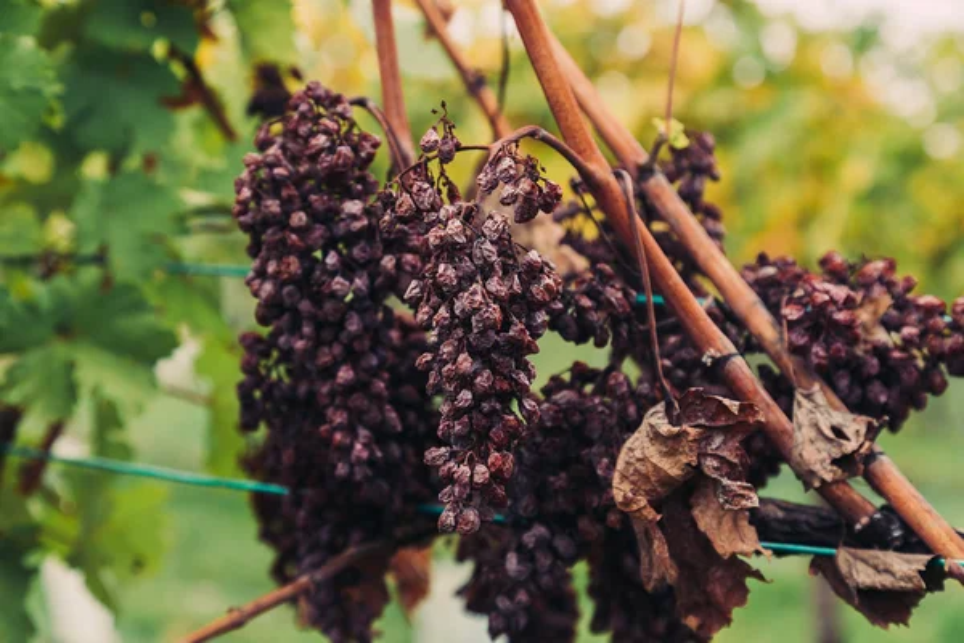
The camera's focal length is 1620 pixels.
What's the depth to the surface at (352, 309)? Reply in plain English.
The surface at (352, 309) has a depth from the camera of 74.4cm.

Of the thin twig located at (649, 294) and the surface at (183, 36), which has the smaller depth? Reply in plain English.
Comparing the thin twig located at (649, 294) and the surface at (183, 36), the smaller distance from the camera belongs to the thin twig located at (649, 294).

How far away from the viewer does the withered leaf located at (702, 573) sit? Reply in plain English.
From where the picture was taken, the withered leaf located at (702, 573) is about 72.4cm away.

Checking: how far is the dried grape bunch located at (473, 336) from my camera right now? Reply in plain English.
The camera sees the dried grape bunch located at (473, 336) at a depth of 65.2cm.

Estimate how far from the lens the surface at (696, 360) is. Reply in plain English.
The surface at (696, 360) sits 74.0cm from the camera.

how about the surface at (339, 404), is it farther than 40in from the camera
nope

